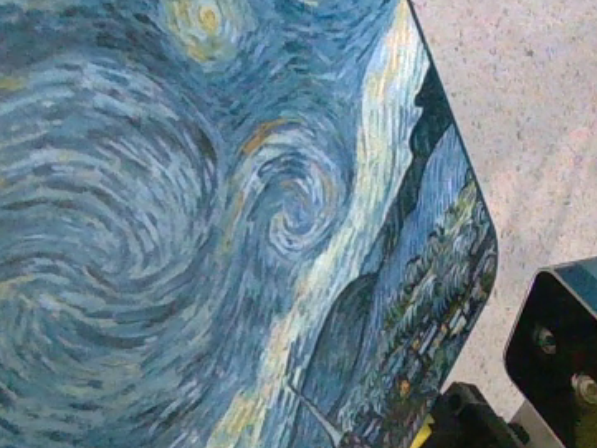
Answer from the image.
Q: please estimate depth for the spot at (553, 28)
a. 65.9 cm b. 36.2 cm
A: b
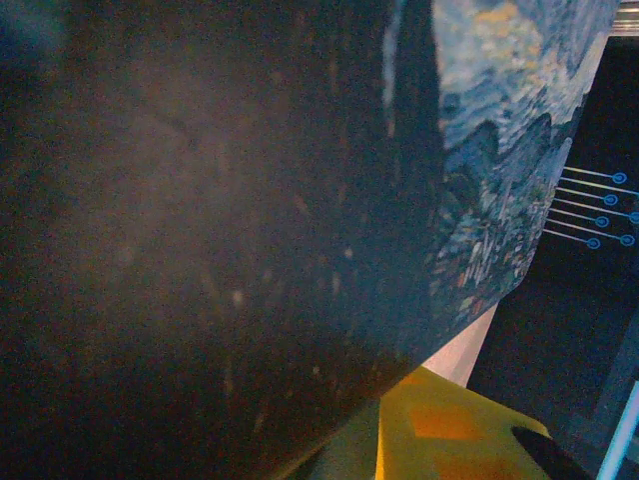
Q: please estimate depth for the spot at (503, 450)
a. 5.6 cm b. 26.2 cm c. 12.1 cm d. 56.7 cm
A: a
